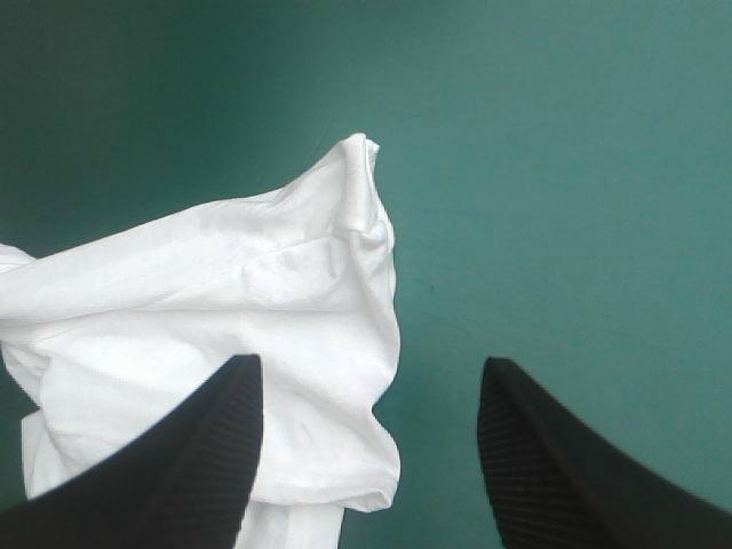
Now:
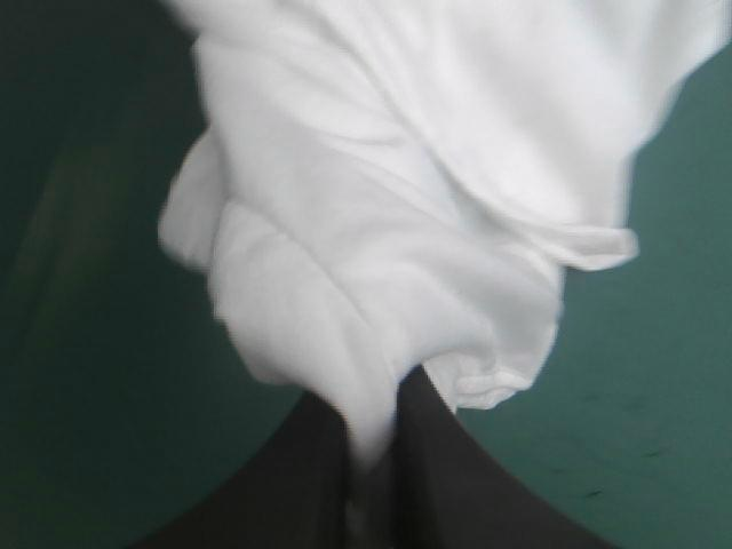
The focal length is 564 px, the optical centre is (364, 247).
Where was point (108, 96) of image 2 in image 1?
out of view
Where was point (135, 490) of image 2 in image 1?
out of view
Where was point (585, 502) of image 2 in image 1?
out of view
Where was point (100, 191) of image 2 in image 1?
out of view
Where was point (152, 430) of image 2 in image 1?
out of view
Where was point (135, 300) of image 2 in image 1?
out of view
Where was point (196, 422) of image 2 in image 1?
out of view
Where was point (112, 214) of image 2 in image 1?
out of view
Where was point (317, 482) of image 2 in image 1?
on the gripper
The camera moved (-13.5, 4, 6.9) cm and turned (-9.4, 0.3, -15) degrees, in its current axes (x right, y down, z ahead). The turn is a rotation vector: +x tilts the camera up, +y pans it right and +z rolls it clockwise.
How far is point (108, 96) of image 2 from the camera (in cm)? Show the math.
In image 1: out of view, so can't triangulate
Estimated depth ~ 25.1 cm
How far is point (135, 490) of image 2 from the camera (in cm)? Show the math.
In image 1: out of view, so can't triangulate
Estimated depth ~ 25.3 cm
